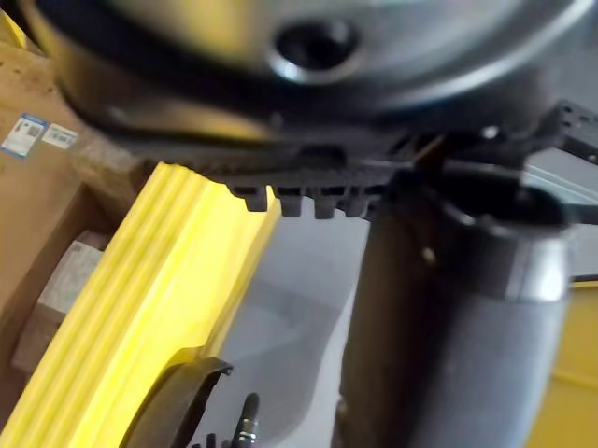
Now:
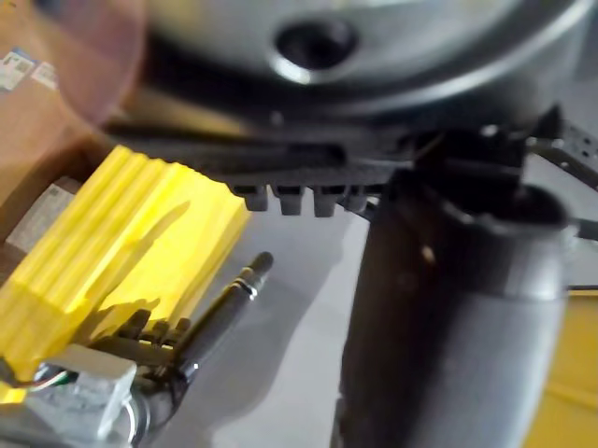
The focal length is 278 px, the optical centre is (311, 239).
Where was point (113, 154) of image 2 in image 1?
[125, 222]
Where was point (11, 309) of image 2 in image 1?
[45, 389]
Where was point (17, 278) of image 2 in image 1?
[47, 358]
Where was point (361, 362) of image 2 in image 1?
on the gripper
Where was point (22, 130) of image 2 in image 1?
[40, 193]
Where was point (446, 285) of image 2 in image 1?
on the gripper
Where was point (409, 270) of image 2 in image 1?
on the gripper
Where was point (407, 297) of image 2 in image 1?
on the gripper
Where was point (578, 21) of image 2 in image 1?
on the gripper
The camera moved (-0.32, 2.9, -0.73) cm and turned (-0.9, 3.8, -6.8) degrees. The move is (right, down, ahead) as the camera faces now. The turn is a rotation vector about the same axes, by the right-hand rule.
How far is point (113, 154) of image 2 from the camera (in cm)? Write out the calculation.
Match in image 1: (125, 222)
Lens distortion: small
Corrected for the turn = (125, 222) rotated by (0.9, -3.8, 6.8) degrees = (101, 193)
Parallax in y = 193 - 154 = 39 px
Pixels from centre = 193 - 239 = -46 px
Depth = (focal length × move down - pixels from centre × move ahead) / parallax = (278 × 2.9 - (-46) × (-0.73)) / 39 = (806.2 - 33.58) / 39 = 772.62 / 39 = 19.8 cm
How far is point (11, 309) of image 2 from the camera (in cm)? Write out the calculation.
Match in image 1: (45, 389)
Lens distortion: too large to triangulate
Estimated depth ≈ 17.6 cm
